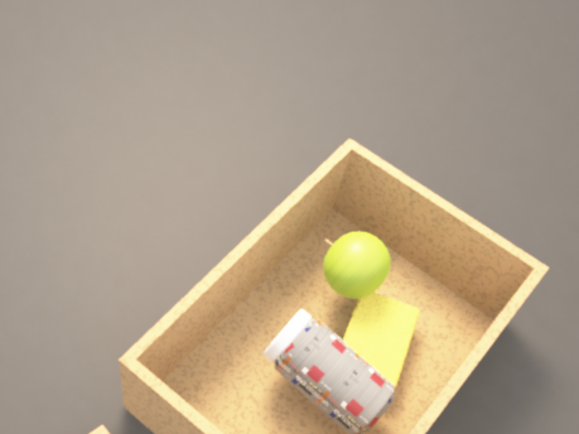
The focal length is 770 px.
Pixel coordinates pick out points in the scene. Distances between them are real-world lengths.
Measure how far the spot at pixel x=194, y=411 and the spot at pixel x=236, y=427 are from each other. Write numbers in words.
thirteen centimetres
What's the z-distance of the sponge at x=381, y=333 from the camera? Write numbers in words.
eighty-six centimetres
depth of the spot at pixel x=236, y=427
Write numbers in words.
eighty-one centimetres
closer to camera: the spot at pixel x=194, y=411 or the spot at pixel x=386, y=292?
the spot at pixel x=194, y=411
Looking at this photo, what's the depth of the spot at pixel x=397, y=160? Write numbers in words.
one hundred seven centimetres
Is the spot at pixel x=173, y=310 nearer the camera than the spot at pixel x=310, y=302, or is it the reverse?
the spot at pixel x=173, y=310
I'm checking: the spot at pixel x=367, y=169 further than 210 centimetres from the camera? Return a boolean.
false
